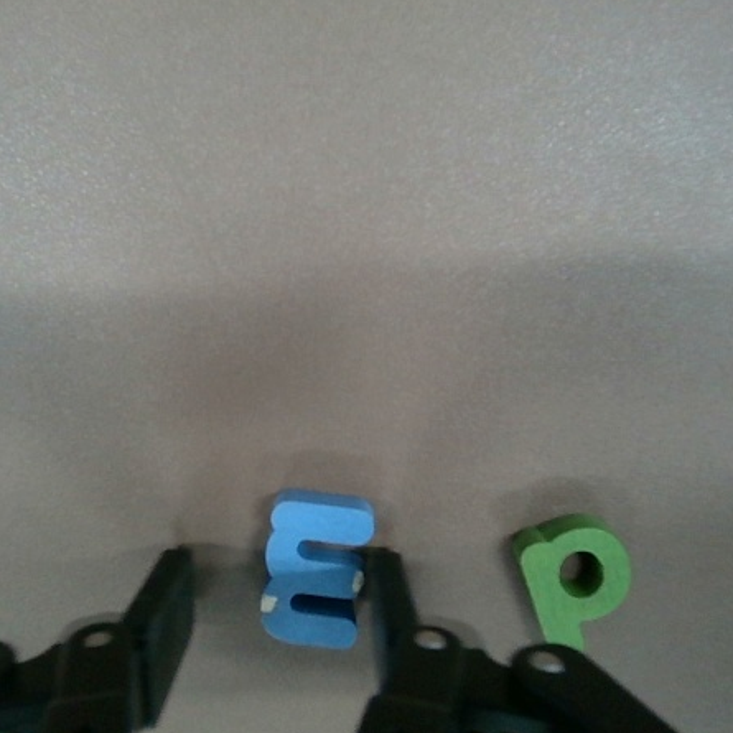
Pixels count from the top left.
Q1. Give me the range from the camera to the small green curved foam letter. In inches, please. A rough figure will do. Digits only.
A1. 6

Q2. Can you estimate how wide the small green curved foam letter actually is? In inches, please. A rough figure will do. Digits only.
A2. 1

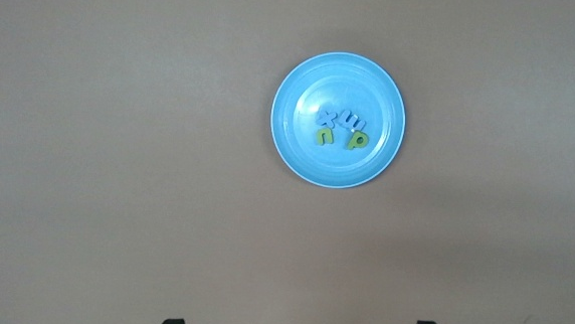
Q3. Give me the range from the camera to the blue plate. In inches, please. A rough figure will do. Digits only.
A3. 23

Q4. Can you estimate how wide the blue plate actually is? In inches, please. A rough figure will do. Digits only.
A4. 8

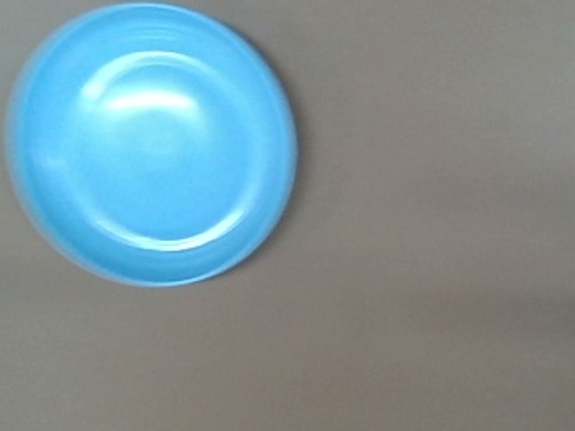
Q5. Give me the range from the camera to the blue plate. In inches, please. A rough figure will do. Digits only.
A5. 19

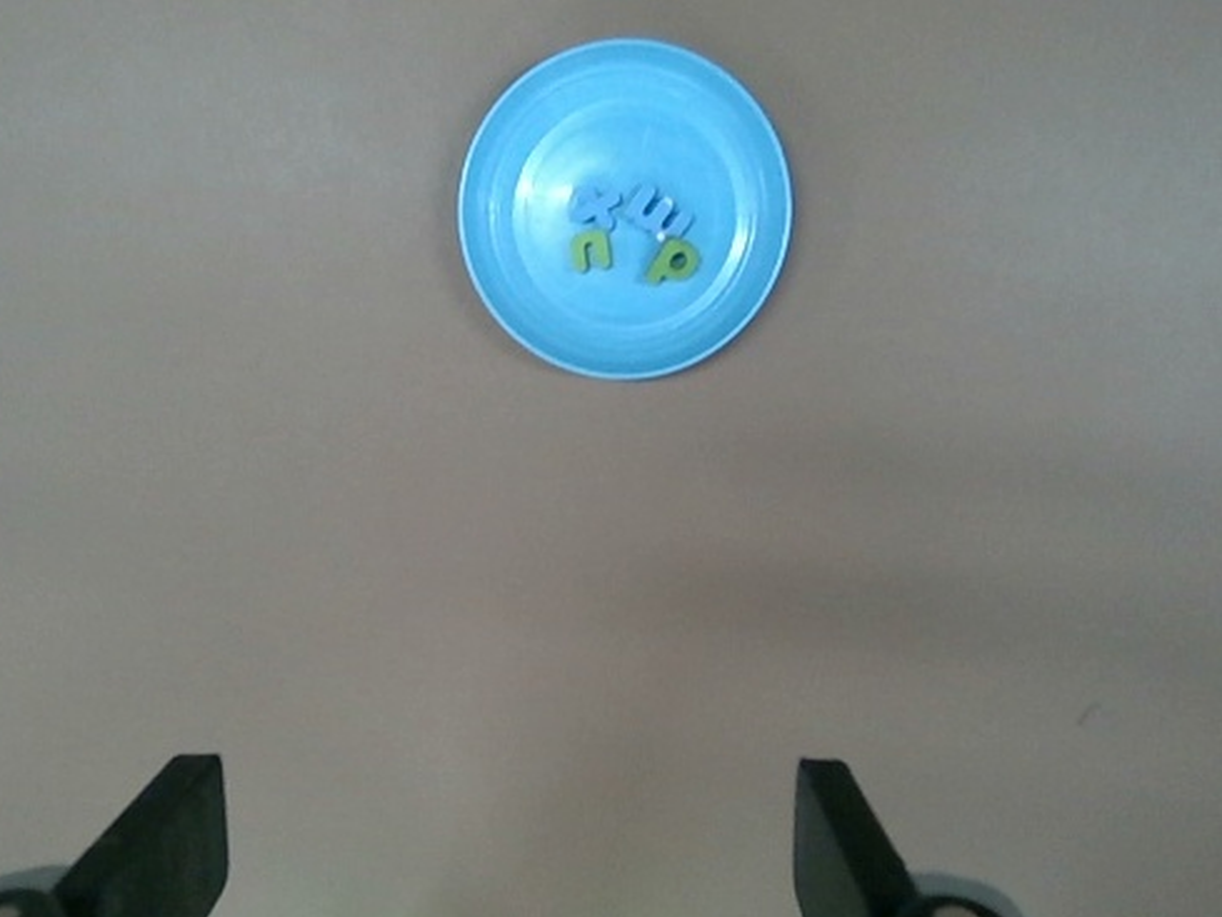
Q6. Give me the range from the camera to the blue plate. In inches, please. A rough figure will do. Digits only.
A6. 23

